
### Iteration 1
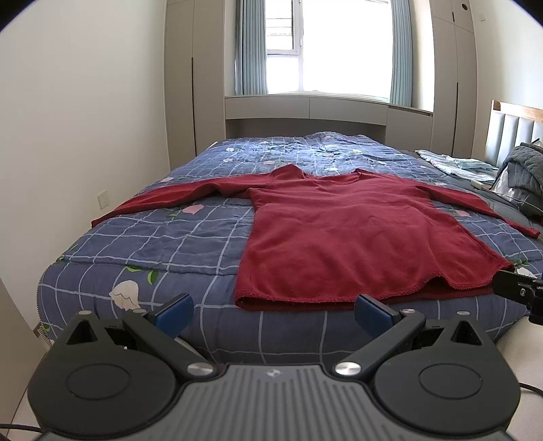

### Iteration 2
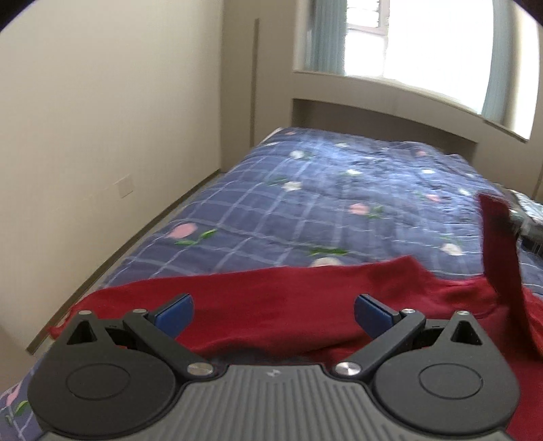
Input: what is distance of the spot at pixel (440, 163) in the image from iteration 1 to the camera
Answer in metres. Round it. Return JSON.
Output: {"value_m": 1.1}
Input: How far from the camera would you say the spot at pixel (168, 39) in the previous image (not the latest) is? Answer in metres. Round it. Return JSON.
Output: {"value_m": 1.5}
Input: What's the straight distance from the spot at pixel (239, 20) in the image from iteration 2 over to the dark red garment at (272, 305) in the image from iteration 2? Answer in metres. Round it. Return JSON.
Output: {"value_m": 1.9}
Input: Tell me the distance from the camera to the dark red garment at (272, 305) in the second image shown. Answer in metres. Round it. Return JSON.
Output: {"value_m": 0.3}
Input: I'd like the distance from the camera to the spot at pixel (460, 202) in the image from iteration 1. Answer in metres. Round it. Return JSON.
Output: {"value_m": 0.5}
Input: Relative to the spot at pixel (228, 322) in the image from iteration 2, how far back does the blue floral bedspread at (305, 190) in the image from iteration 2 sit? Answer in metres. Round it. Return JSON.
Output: {"value_m": 0.3}
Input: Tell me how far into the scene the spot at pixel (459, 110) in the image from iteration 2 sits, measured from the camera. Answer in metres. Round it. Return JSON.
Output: {"value_m": 1.2}
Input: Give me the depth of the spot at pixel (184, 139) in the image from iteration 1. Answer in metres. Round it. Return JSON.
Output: {"value_m": 2.0}
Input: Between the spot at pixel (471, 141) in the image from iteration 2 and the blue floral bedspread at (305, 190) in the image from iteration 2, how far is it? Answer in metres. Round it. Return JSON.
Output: {"value_m": 1.6}
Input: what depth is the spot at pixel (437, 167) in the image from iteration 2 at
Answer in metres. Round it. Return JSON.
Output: {"value_m": 0.8}
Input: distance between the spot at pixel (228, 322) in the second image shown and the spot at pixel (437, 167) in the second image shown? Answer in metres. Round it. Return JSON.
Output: {"value_m": 1.0}
